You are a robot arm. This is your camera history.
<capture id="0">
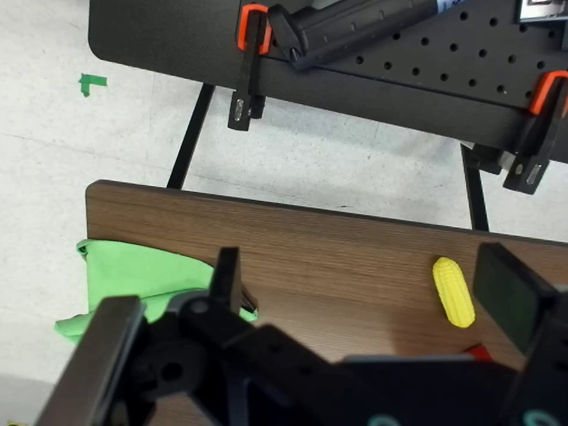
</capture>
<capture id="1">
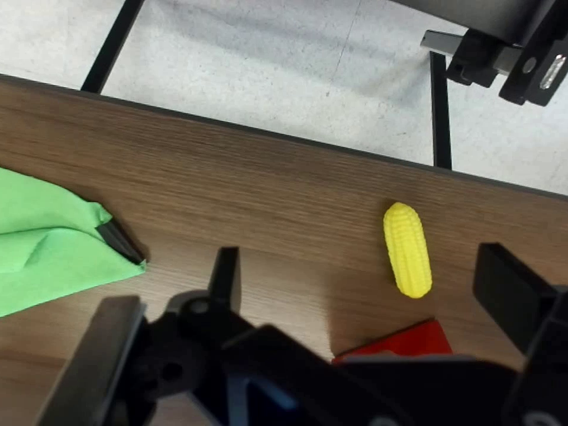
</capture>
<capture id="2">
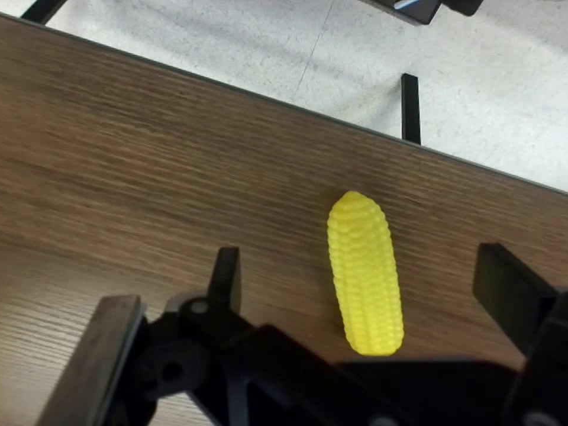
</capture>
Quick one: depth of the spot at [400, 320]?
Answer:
239 mm
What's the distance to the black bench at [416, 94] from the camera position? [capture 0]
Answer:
437 mm
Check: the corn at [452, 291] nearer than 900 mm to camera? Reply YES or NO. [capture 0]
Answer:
YES
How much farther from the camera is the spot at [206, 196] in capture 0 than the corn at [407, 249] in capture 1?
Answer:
159 mm
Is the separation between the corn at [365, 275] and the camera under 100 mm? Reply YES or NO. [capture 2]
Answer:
NO
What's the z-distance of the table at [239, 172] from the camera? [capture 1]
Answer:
374 mm
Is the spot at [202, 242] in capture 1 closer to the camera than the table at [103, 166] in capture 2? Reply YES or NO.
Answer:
NO
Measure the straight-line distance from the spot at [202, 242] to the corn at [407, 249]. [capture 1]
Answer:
185 mm
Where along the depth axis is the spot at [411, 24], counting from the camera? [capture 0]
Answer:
397 mm
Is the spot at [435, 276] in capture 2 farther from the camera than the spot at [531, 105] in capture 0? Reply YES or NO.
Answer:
NO
